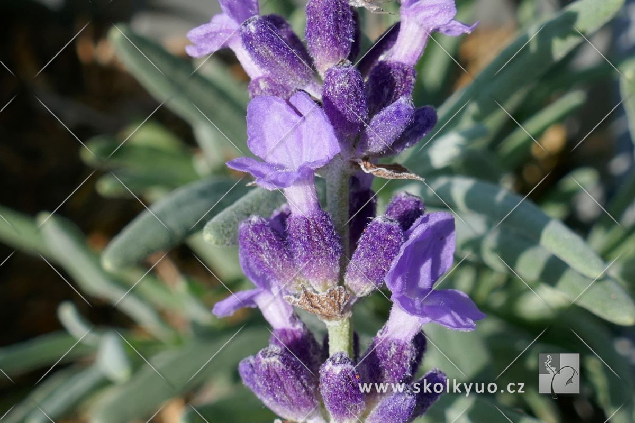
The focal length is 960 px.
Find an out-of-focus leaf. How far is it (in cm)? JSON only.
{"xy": [170, 220], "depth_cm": 9.3}
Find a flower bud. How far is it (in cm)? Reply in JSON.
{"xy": [315, 248], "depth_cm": 7.5}
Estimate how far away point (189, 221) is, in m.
0.094
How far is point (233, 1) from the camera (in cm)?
7.8
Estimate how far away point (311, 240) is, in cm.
7.5
